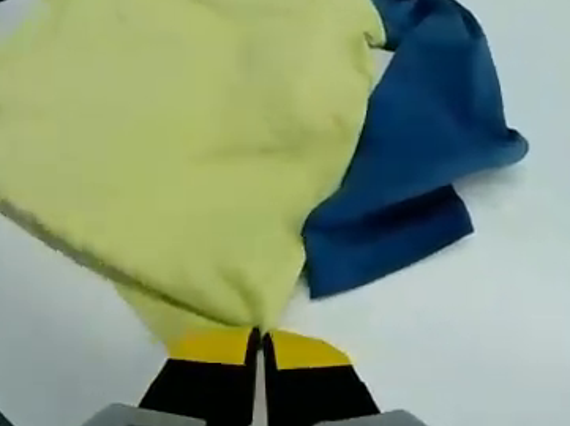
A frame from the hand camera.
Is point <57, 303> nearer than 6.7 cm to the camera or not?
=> No.
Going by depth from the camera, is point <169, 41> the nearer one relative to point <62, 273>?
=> No.
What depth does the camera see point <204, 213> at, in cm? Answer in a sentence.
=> The distance from the camera to point <204, 213> comes out to 14.6 cm.
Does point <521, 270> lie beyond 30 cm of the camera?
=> No.
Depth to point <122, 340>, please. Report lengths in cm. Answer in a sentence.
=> Point <122, 340> sits 13.3 cm from the camera.
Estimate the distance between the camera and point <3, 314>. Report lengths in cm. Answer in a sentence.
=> The z-distance from the camera to point <3, 314> is 13.1 cm.
